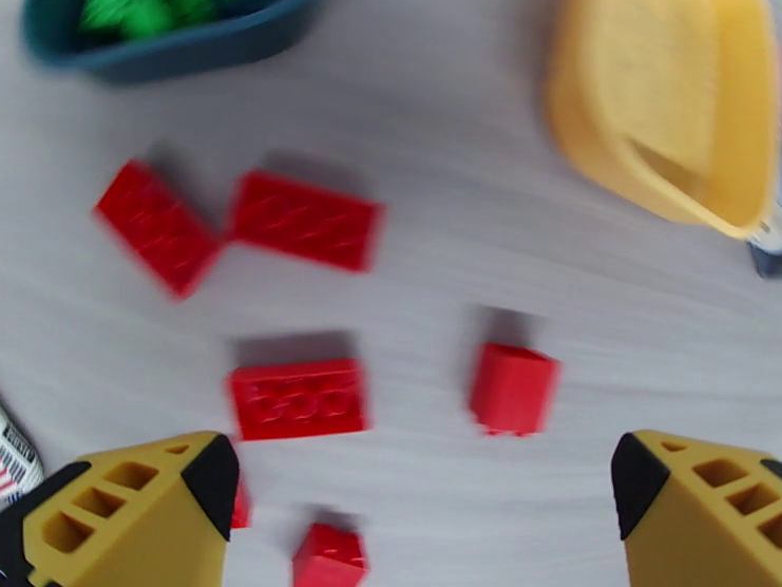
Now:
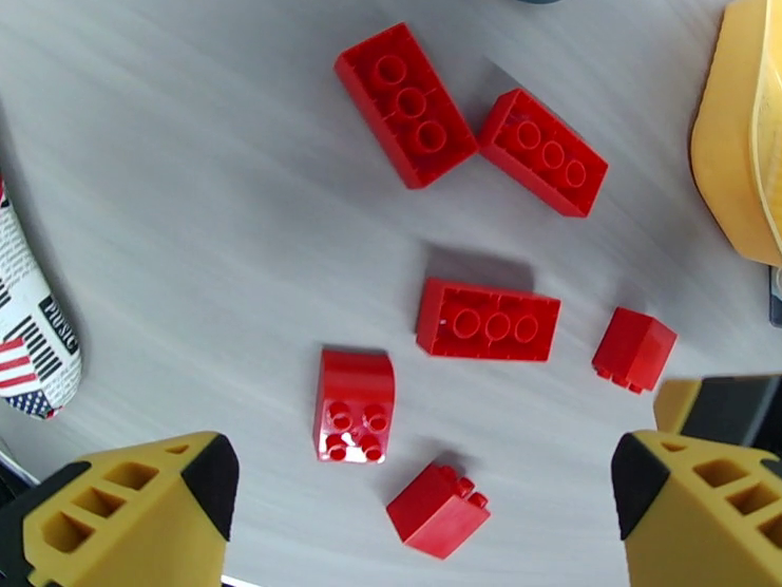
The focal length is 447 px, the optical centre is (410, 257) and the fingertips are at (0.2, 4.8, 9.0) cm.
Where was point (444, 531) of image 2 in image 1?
[329, 583]
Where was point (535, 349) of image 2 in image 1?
[353, 420]
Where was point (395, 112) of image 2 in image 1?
[144, 242]
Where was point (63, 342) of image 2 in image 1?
[24, 455]
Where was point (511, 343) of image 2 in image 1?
[323, 418]
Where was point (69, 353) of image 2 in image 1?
[29, 461]
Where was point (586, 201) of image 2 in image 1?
[367, 252]
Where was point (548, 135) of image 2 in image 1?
[297, 202]
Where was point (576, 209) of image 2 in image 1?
[358, 265]
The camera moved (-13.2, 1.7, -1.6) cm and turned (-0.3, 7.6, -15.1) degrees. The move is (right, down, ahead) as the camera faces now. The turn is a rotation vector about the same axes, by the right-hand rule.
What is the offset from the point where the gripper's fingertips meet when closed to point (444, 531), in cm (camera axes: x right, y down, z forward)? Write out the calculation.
In image 1: (329, 583)
Lens distortion: too large to triangulate
Depth ≈ 19.1 cm
Right of the camera ≈ 1.7 cm
Down from the camera ≈ 13.8 cm
Offset = (right, down, depth) - fingertips = (1.7, 13.8, 19.1) - (0.2, 4.8, 9.0) = (1.5, 9.0, 10.1) cm
Between the fingers? no
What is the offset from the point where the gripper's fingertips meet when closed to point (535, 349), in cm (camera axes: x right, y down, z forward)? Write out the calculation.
In image 1: (353, 420)
Lens distortion: small
Corrected for the turn = (353, 420) rotated by (0.3, -7.6, 15.1) degrees = (250, 394)
Parallax in x = 250 - 535 = -285 px
Pixels from centre = 250 - 410 = -160 px
Depth = (focal length × move right - pixels from centre × move ahead) / parallax = (447 × (-13.2) - (-160) × (-1.6)) / (-285) = (-5900.4 - 256) / (-285) = -6156.4 / (-285) = 21.6 cm
Right of the camera ≈ 6.3 cm
Down from the camera ≈ 4.7 cm
Offset = (right, down, depth) - fingertips = (6.3, 4.7, 21.6) - (0.2, 4.8, 9.0) = (6.1, -0.1, 12.6) cm
Between the fingers? no
